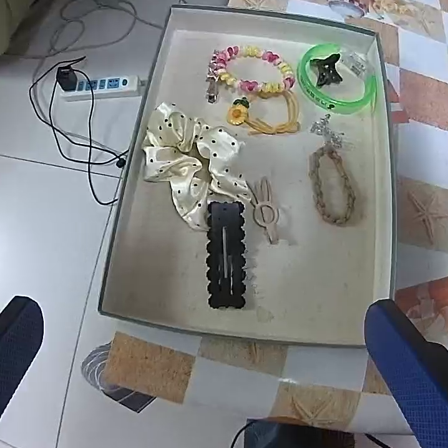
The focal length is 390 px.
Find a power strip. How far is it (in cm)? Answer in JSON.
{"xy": [104, 87], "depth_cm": 100.8}
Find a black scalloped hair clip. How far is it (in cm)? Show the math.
Position in the image: (227, 256)
Endpoints: (226, 201), (226, 308)
Apparent size = 308 − 201 = 107 px
Physical size ≈ 8.1 cm
Distance from the camera = focal length × physical size ÷ apparent size = 390 × 8.1 ÷ 107 = 29.5 cm
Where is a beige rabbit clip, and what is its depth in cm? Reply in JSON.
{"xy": [264, 213], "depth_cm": 30.3}
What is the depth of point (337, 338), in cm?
27.0
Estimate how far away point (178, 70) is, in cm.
35.8
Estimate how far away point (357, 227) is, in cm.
29.9
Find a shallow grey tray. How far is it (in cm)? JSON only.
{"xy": [129, 200], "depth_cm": 29.6}
